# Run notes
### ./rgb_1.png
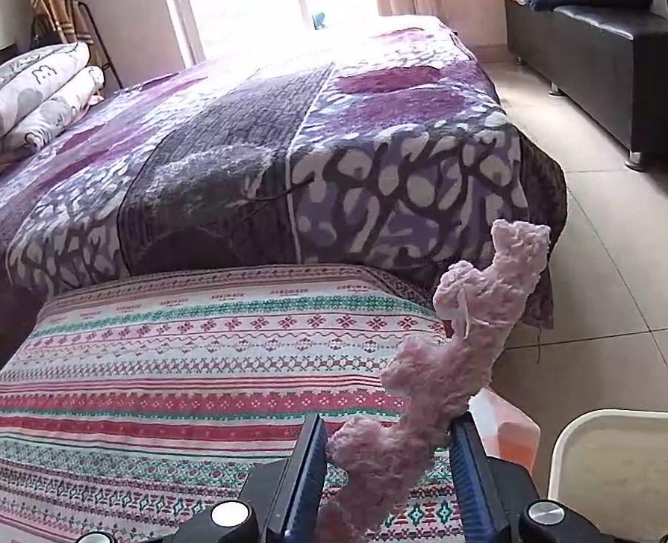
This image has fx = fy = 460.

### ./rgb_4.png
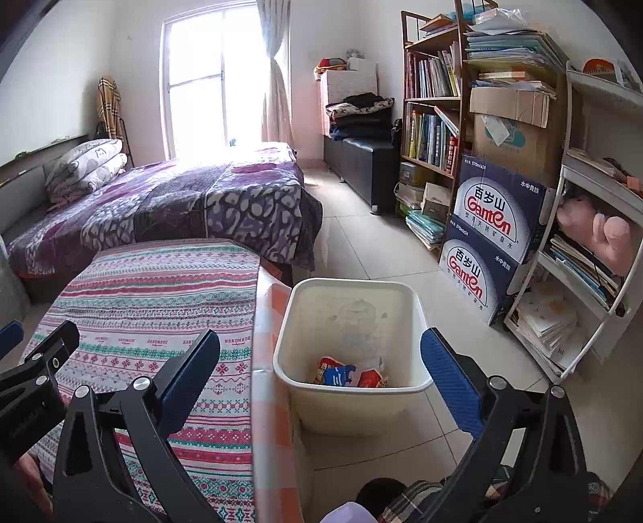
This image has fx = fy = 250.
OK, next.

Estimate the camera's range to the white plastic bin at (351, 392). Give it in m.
Close to 0.269 m.
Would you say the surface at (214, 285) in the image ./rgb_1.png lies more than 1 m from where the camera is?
No
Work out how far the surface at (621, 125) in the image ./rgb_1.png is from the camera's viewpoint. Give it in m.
About 1.014 m.
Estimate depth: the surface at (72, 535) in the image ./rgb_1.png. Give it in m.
Estimated at 0.296 m.
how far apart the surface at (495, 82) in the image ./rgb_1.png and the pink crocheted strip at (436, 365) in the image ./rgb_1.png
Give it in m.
The distance is about 2.049 m.
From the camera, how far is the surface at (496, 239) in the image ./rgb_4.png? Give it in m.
It's roughly 0.623 m from the lens.
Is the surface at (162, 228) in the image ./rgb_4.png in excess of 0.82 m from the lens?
No
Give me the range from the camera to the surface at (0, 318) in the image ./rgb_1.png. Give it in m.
I'd estimate 0.717 m.
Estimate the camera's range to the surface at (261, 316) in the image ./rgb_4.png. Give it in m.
It's about 0.378 m away.
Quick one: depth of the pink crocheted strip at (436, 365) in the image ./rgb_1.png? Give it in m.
The pink crocheted strip at (436, 365) in the image ./rgb_1.png sits about 0.114 m away.
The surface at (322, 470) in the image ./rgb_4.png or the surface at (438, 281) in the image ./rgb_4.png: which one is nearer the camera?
The surface at (322, 470) in the image ./rgb_4.png sits closer.
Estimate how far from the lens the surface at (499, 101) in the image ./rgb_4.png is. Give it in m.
Depth: 0.454 m.
